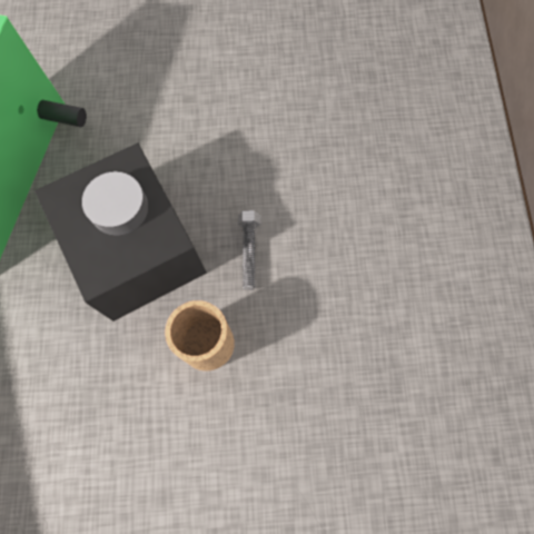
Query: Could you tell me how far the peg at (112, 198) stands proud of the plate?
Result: Approx. 0.012 meters.
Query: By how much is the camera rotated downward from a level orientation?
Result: Approx. 72°.
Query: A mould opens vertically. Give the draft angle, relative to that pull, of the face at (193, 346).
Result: Approx. 90°.
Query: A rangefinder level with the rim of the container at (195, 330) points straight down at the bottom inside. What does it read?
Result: Approx. 0.036 meters.
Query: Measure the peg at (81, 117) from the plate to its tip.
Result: Approx. 0.027 meters.
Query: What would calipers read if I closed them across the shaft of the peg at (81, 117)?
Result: Approx. 0.012 meters.
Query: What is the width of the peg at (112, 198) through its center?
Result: Approx. 0.031 meters.
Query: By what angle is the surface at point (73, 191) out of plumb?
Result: Approx. 90°.
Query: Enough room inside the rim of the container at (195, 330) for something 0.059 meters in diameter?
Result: No.
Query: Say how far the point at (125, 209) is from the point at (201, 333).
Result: Approx. 0.084 meters.
